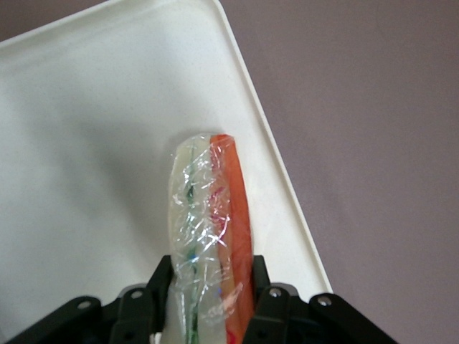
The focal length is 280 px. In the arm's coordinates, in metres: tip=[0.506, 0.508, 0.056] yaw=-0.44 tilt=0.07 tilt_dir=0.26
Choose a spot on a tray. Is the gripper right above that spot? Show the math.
Tray: pixel (107, 86)
Spot straight below the gripper: (215, 267)
Offset right in the image ≈ -0.077 m
Offset up in the image ≈ 0.114 m
Image right, in the arm's axes = (cos(yaw), sin(yaw)) = (cos(-0.44), sin(-0.44)) = (0.905, -0.426)
Image up, in the arm's axes = (-sin(yaw), cos(yaw)) = (0.426, 0.905)
Move = offset right * image right + offset up * image up = -0.077 * (0.905, -0.426) + 0.114 * (0.426, 0.905) = (-0.021, 0.136) m
New position = tip + move = (0.506, 0.508) + (-0.021, 0.136) = (0.485, 0.644) m
Distance to move = sqrt((-0.021)^2 + 0.136^2) = 0.138 m
Lined up (within 0.02 m)? 0.138 >= 0.02, so no
